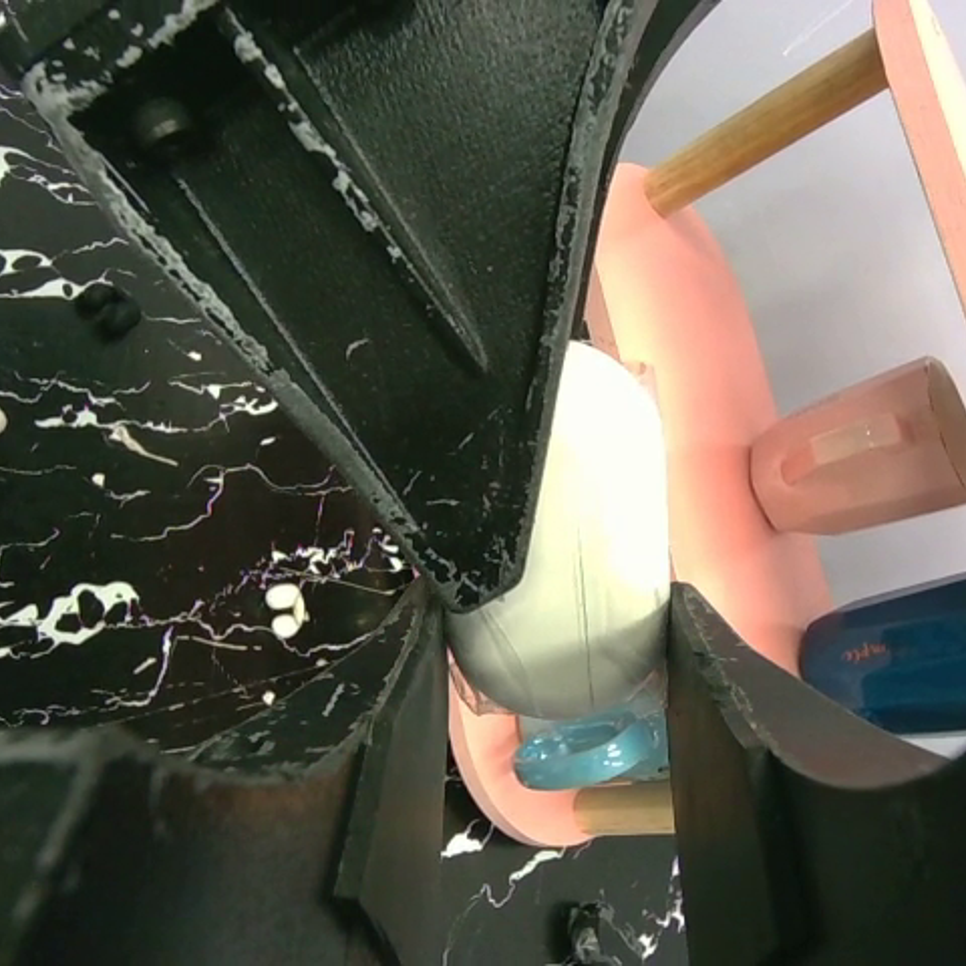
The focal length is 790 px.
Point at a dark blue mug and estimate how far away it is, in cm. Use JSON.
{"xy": [932, 659], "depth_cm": 38.5}
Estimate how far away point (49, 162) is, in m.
0.40
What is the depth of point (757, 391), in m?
0.51
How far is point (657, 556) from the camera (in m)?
0.13
